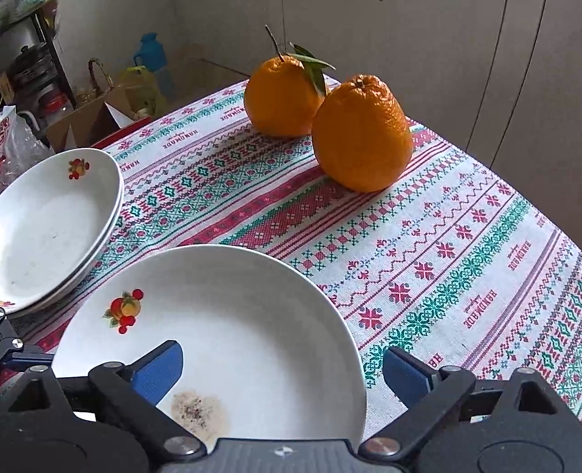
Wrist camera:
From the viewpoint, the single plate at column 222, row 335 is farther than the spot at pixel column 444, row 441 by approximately 14.6 centimeters.
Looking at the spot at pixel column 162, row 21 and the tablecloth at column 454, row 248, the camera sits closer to the tablecloth at column 454, row 248.
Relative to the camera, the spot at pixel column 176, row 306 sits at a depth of 20.1 centimeters.
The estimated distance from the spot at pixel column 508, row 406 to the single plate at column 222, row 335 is 16.8 centimeters.
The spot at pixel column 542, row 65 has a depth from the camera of 53.9 centimeters.
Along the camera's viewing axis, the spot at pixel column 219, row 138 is 33.9 centimeters out.
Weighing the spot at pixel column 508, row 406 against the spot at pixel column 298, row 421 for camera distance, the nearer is the spot at pixel column 508, row 406.
